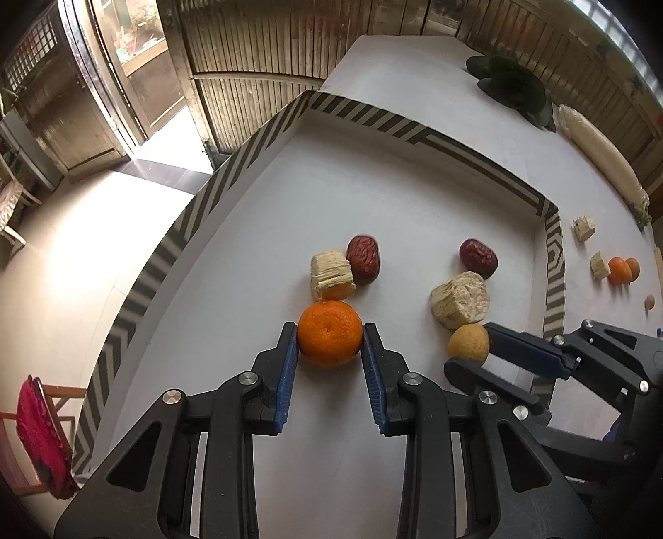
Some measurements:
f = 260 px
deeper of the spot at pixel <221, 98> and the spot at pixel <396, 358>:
The spot at pixel <221, 98>.
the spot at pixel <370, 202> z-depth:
0.162 m.
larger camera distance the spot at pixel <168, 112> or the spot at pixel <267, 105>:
The spot at pixel <168, 112>.
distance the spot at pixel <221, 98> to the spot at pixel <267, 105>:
0.210 m.
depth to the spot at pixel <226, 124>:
0.859 m.
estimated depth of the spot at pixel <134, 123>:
1.101 m.
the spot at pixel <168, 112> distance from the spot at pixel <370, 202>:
1.983 m.
